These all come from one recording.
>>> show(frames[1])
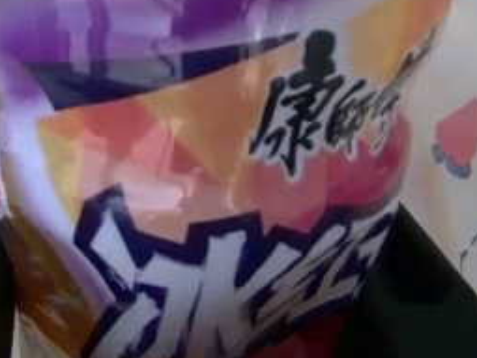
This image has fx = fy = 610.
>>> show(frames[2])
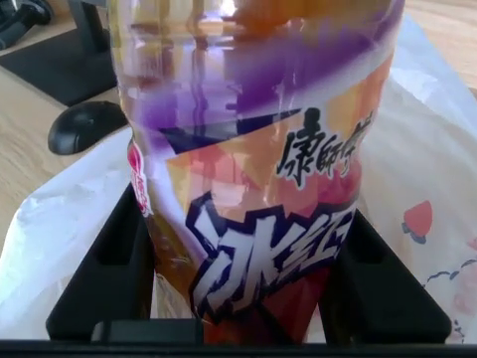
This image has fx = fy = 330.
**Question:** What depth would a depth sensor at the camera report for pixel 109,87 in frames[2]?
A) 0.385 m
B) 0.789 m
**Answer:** A

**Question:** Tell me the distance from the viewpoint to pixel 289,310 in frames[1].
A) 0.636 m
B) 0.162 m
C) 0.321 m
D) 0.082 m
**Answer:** D

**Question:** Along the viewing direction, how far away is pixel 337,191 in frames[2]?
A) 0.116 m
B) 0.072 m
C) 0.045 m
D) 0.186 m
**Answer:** B

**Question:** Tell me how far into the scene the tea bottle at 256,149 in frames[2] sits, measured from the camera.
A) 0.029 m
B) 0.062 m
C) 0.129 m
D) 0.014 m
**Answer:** B

